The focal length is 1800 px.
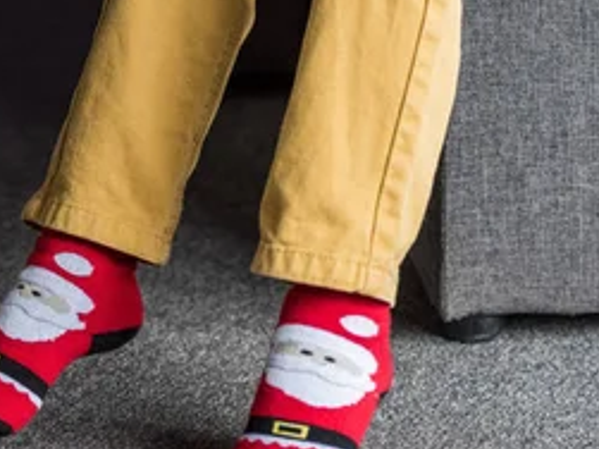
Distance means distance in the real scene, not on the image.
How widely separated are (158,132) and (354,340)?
7.0 inches

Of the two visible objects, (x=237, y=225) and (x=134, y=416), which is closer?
(x=134, y=416)

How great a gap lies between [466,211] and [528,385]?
119mm

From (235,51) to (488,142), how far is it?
0.18 meters

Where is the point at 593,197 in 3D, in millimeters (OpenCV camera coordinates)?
(190, -18, 1193)

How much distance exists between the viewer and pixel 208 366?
118cm

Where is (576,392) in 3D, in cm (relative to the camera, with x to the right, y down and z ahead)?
(17, 10, 115)

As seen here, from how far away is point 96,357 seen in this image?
117cm

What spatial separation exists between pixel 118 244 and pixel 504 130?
0.27 metres

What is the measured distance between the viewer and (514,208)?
3.90 ft

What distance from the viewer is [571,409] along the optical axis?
1.12 meters

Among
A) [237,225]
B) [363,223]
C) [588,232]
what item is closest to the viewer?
[363,223]

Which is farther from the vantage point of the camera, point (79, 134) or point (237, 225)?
point (237, 225)

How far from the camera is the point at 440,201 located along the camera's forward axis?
119cm

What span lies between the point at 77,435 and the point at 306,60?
0.87 feet

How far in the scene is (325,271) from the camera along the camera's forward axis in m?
1.00

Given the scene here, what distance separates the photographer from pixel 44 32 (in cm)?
200

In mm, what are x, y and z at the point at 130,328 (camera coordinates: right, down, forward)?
(-106, 65, 1127)

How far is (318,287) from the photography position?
1.01 metres

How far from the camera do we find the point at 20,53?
1916 mm

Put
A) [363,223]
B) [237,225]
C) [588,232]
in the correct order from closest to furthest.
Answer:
[363,223] < [588,232] < [237,225]

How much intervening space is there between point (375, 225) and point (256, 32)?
0.72m

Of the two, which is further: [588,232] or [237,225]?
[237,225]
